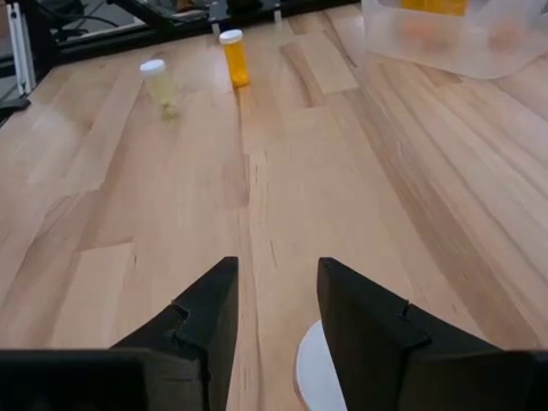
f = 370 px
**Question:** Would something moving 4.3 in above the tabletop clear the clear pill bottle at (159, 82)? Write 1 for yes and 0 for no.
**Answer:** 1

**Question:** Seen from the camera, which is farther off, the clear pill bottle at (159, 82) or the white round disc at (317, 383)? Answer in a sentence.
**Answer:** It would be the clear pill bottle.

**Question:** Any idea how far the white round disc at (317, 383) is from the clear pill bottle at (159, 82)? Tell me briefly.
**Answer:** Best guess: 13.2 in.

